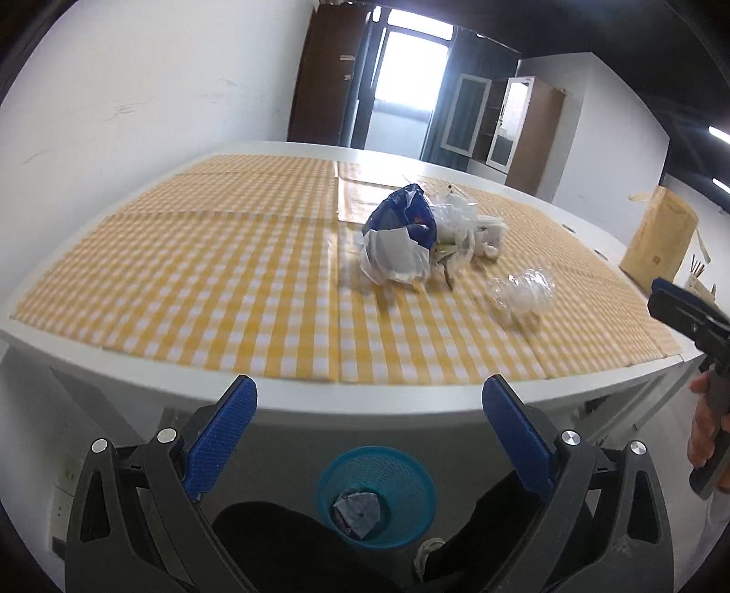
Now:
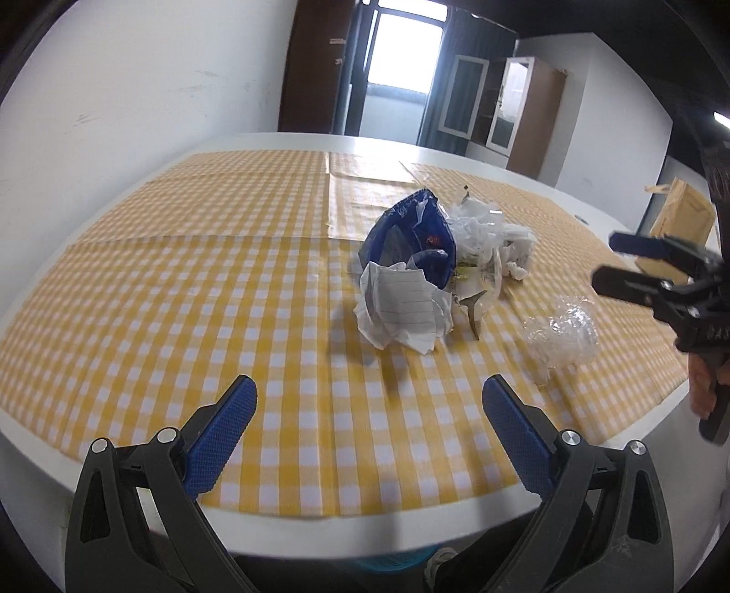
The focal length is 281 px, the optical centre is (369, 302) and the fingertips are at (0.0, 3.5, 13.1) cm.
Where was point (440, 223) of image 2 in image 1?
[424, 207]
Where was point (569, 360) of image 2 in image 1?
[527, 308]
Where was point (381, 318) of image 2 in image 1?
[377, 263]
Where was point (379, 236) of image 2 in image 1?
[377, 217]
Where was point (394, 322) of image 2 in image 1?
[386, 266]
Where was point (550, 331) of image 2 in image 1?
[510, 285]
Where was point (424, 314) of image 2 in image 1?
[407, 260]
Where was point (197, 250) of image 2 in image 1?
[231, 223]
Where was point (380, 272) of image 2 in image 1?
[377, 234]
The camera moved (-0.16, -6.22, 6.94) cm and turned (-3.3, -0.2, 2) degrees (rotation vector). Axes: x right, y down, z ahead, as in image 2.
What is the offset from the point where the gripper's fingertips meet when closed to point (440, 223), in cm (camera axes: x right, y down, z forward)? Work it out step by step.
Same point in image 1: (424, 207)
Lens distortion: too large to triangulate
Estimated depth ≈ 23.9 cm
Right of the camera ≈ 6.4 cm
Down from the camera ≈ -7.1 cm
Offset = (right, down, depth) − fingertips = (6.4, -7.1, 23.9) − (0.0, 3.5, 13.1) = (6.4, -10.6, 10.8) cm
Is that point where the fingertips would close? no
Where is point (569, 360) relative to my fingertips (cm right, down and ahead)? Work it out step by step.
Same point in image 1: (527, 308)
Lens distortion: too large to triangulate
Estimated depth ≈ 18.6 cm
Right of the camera ≈ 16.6 cm
Down from the camera ≈ 4.8 cm
Offset = (right, down, depth) − fingertips = (16.6, 4.8, 18.6) − (0.0, 3.5, 13.1) = (16.6, 1.3, 5.5) cm
Is that point where the fingertips would close? no
